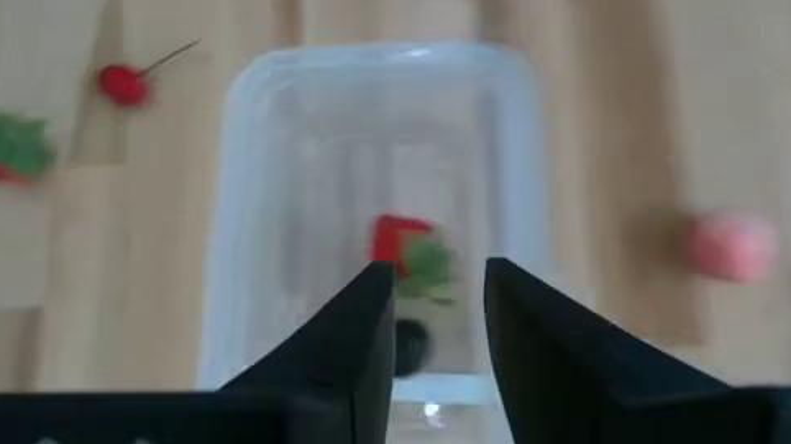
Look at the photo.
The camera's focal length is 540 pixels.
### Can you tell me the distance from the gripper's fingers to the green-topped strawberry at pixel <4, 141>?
0.256 m.

